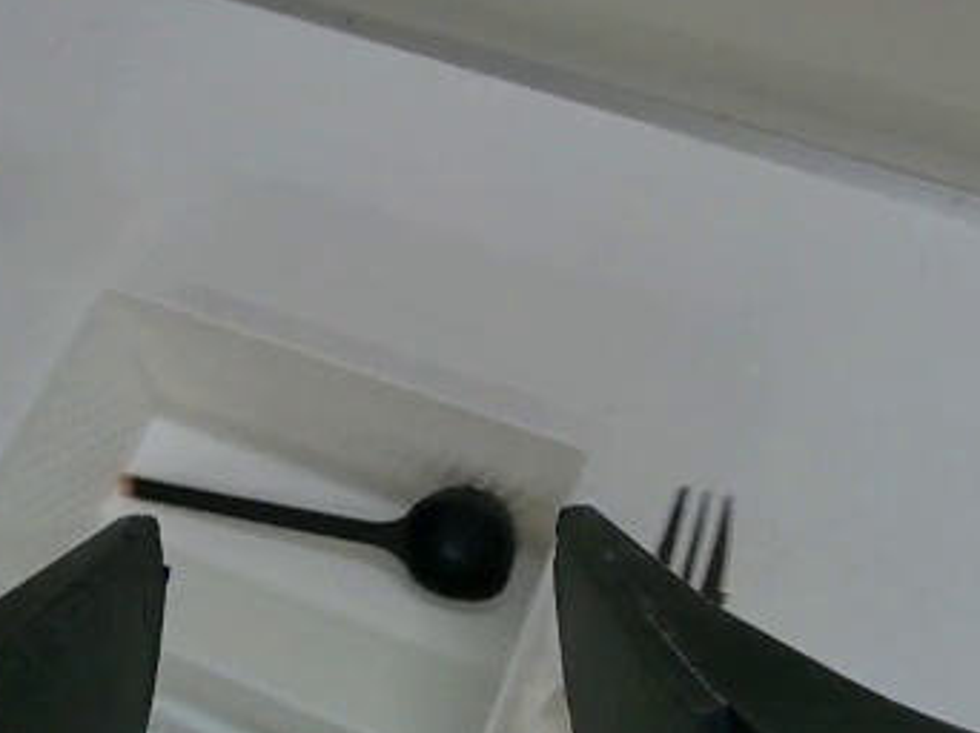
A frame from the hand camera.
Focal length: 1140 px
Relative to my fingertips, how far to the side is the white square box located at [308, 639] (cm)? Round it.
3 centimetres left, roughly.

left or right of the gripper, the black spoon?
Going by the photo, right.

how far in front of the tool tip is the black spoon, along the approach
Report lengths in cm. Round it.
Around 16 centimetres to go.

